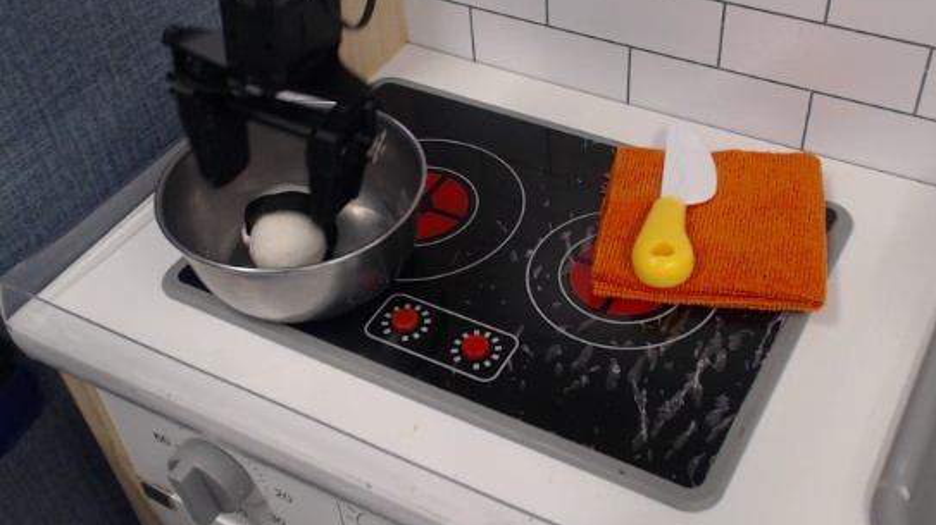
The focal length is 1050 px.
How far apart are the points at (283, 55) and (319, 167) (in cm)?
4.8
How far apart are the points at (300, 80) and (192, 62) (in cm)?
5.8
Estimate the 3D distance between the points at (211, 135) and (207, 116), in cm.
1.0
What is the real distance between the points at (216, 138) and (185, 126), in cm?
1.4
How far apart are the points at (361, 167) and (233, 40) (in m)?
0.07
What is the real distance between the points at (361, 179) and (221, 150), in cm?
6.4
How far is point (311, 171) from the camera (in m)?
0.44
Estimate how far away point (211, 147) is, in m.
0.46
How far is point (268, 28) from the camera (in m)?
0.41
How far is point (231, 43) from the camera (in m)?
0.42
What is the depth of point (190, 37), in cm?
44.0
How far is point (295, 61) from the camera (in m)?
0.42
